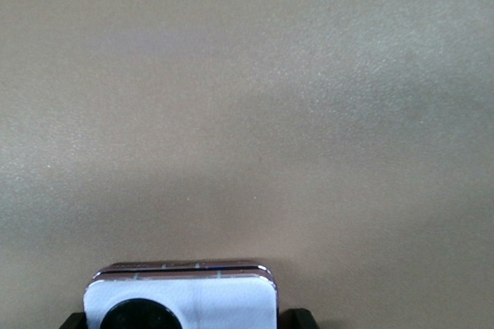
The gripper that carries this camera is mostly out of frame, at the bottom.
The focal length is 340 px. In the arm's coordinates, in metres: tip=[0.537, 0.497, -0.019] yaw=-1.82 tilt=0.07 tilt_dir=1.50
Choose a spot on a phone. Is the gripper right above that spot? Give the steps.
Phone: at (181, 324)
Going straight down, the gripper lands at: (192, 317)
Offset right in the picture ≈ 0.001 m
Offset up in the picture ≈ 0.016 m, ignoring height (the point only appears below the landing spot because of the viewpoint)
Picture right, in the arm's axes = (cos(yaw), sin(yaw)) = (cos(-1.82), sin(-1.82)) = (-0.247, -0.969)
Picture up, in the arm's axes = (-sin(yaw), cos(yaw)) = (0.969, -0.247)
Move = offset right * picture right + offset up * picture up = 0.001 * (-0.247, -0.969) + 0.016 * (0.969, -0.247) = (0.015, -0.005) m
Goal = tip + move = (0.537, 0.497) + (0.015, -0.005) = (0.552, 0.492) m
Length of the move = sqrt(0.015^2 + (-0.005)^2) = 0.016 m
Lined up (within 0.02 m)? 0.016 < 0.02, so yes
